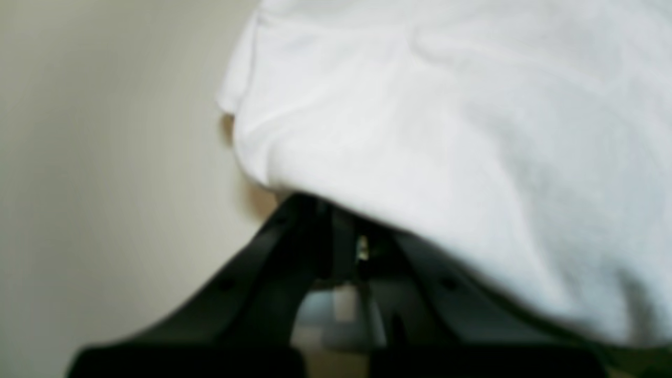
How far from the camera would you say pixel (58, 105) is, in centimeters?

around 14.7 centimeters

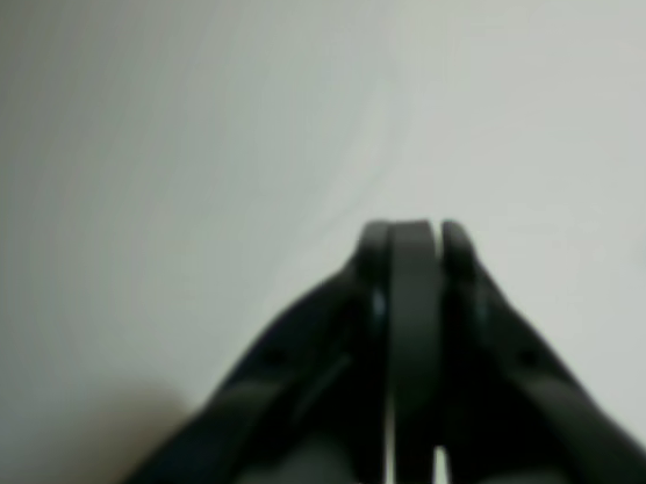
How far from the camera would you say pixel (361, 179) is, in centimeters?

around 25.2 centimeters

